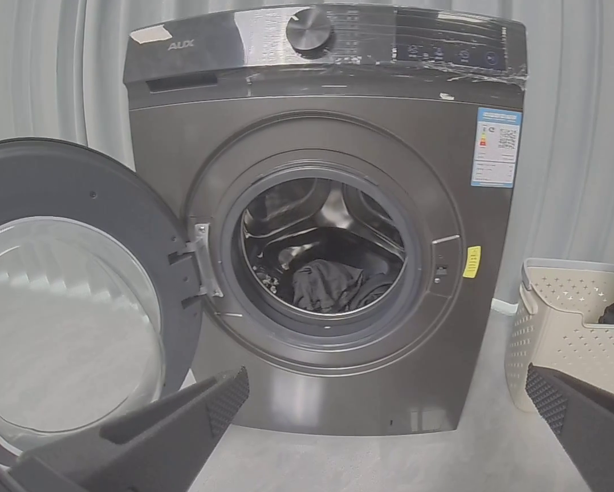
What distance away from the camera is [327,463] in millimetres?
598

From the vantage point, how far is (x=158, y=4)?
79.1 centimetres

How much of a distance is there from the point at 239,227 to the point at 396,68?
33.6cm

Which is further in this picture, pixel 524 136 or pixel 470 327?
pixel 524 136

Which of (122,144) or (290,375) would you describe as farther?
(122,144)

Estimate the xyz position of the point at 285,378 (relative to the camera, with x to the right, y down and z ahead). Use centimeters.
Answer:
(-5.0, 26.4, 58.3)

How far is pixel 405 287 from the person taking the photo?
0.459 meters

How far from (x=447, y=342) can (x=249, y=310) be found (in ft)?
1.177

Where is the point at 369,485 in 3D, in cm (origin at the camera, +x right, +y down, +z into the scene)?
(10.5, 52.0, 53.4)

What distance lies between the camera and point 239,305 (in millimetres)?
533

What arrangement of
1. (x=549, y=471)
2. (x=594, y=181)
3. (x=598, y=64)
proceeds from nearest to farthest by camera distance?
(x=549, y=471), (x=598, y=64), (x=594, y=181)

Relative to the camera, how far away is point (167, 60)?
1.230 feet

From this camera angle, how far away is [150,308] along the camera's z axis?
430 mm

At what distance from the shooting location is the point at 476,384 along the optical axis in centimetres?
71.9

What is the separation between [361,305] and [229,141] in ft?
1.510

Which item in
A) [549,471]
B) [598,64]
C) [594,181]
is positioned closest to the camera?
[549,471]

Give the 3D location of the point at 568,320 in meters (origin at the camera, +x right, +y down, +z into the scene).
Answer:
(0.525, 0.170, 0.451)

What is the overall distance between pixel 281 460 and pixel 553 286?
842 millimetres

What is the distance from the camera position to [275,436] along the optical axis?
67.7cm

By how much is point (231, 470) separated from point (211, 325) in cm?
36.1

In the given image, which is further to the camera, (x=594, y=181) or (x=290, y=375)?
(x=594, y=181)

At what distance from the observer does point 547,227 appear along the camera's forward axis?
34.96 inches

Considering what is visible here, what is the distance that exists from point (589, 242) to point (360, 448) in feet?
3.807
